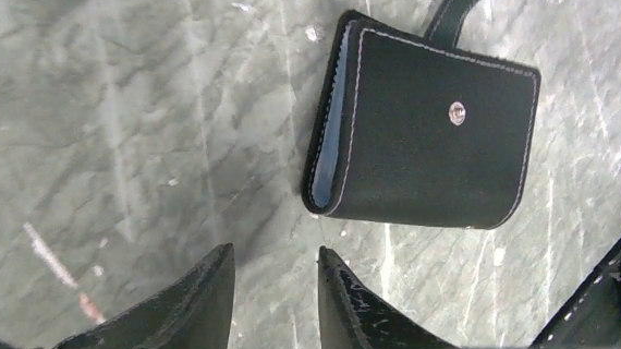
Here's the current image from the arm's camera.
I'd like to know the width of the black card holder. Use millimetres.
Approximately 68 millimeters
